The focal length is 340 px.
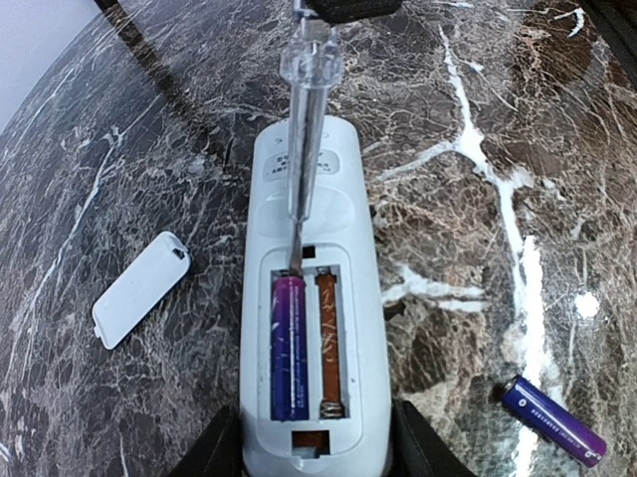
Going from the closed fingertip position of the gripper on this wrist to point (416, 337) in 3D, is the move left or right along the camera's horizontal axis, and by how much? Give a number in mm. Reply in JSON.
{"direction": "right", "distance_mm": 33}

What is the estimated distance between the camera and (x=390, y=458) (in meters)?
0.08

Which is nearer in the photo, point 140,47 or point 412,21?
point 412,21

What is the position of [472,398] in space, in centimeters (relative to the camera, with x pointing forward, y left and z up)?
(9.2, -5.1, -5.0)

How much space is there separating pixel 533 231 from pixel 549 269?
0.053 ft

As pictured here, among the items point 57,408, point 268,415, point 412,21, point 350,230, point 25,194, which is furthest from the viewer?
point 25,194

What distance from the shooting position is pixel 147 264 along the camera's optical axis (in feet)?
0.47

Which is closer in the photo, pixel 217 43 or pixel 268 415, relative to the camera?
pixel 268 415

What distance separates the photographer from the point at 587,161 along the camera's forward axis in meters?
0.11

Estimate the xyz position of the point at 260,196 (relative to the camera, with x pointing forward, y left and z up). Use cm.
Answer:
(12.0, 1.8, 1.6)

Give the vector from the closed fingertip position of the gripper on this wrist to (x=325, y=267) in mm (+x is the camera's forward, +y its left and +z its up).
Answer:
(12, -2, 46)

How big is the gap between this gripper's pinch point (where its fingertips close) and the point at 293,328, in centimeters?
3.0

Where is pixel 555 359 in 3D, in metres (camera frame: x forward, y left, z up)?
(0.088, -0.081, -0.040)

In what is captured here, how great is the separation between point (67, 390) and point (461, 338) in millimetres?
182

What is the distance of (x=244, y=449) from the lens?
0.08 meters

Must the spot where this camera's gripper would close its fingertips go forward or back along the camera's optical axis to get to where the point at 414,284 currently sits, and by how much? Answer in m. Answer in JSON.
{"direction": "forward", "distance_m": 0.021}

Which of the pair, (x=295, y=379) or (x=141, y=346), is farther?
(x=141, y=346)

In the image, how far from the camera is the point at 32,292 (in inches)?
6.71

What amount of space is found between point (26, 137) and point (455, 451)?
1.543ft

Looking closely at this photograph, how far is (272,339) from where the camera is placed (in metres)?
0.09

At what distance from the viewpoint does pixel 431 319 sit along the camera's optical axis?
107 millimetres

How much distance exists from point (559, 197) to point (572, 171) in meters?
0.02

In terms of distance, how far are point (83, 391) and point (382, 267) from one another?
0.15 m

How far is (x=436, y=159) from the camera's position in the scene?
13.3 centimetres

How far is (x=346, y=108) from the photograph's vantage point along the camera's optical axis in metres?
0.16

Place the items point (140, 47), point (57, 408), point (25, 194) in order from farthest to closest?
point (140, 47)
point (25, 194)
point (57, 408)
